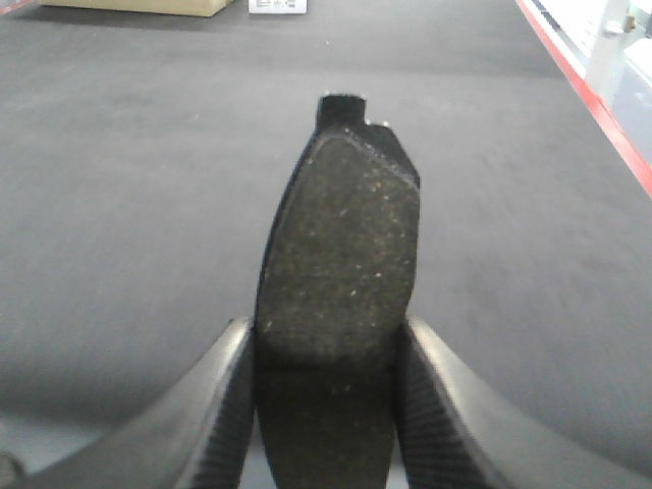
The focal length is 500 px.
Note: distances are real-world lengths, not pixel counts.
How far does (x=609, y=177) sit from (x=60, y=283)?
2.098ft

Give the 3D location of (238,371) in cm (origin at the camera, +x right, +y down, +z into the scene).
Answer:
(-1.8, 2.9, 10.4)

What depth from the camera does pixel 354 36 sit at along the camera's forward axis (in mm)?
1113

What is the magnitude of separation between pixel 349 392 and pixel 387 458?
2.1cm

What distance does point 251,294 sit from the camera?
47.6 centimetres

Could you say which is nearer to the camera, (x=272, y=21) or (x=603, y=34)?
(x=603, y=34)

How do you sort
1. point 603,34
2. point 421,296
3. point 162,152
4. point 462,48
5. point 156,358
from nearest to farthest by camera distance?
point 156,358 < point 421,296 < point 162,152 < point 603,34 < point 462,48

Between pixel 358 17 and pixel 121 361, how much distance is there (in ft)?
3.439

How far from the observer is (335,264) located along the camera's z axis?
113 millimetres

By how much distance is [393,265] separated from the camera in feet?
0.374

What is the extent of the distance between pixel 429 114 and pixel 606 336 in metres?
0.454

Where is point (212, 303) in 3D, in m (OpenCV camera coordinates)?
(-0.104, 0.069, 0.466)

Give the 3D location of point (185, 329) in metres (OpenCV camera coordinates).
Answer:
(-0.122, 0.088, 0.443)

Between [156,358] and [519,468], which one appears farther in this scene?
[156,358]

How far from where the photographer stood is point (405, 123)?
2.508 ft

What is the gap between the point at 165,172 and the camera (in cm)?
64.3

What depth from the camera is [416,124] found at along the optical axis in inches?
29.99

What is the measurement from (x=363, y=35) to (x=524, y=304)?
2.714 feet

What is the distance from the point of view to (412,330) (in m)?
0.113

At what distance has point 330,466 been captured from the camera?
0.126 meters

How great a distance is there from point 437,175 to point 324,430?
1.808ft

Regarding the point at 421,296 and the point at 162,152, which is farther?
the point at 162,152

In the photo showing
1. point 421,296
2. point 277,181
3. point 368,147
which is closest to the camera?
point 368,147
